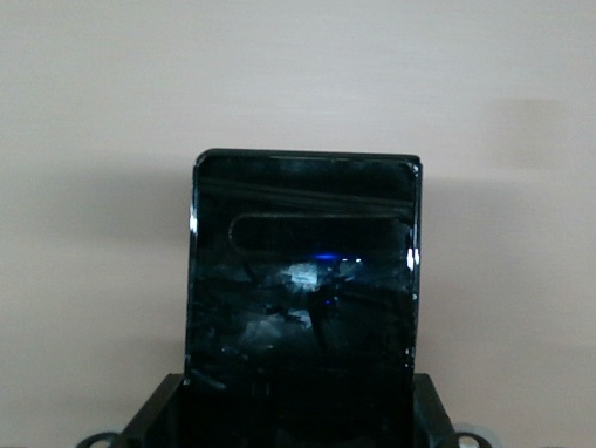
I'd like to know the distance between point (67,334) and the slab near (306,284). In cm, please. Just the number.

13.5

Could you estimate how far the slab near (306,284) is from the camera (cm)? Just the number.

13.2

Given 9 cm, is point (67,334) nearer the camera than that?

No

